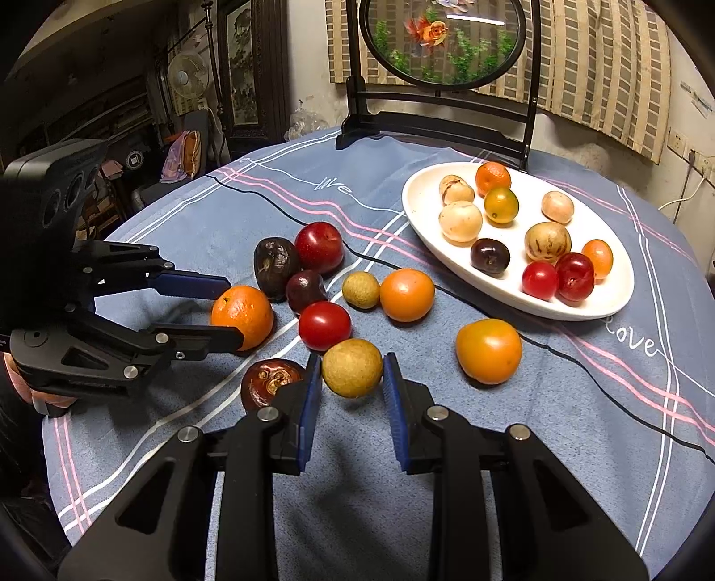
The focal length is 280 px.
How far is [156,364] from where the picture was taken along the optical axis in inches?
3.97

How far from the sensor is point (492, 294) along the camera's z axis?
6.58 inches

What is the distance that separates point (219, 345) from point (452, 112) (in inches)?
46.52

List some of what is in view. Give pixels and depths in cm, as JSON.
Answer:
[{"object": "tan fruit", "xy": [351, 367], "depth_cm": 11.1}]

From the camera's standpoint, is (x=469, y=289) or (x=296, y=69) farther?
(x=296, y=69)

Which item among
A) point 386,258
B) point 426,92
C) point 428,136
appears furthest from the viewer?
point 426,92

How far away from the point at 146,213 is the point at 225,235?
218 mm

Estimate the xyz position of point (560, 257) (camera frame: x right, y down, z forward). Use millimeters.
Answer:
(167, -28, 175)

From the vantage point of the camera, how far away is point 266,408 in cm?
7.9

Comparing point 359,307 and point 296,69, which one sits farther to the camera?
point 296,69

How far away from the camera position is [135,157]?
8.530ft

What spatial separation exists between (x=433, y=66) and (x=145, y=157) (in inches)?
168.30

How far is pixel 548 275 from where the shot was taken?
159 mm

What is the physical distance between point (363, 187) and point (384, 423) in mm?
273

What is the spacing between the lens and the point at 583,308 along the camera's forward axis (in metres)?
0.162

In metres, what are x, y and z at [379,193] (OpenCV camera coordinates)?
(0.030, -0.117, 0.311)

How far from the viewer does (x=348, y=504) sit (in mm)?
103

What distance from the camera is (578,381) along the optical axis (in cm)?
12.5
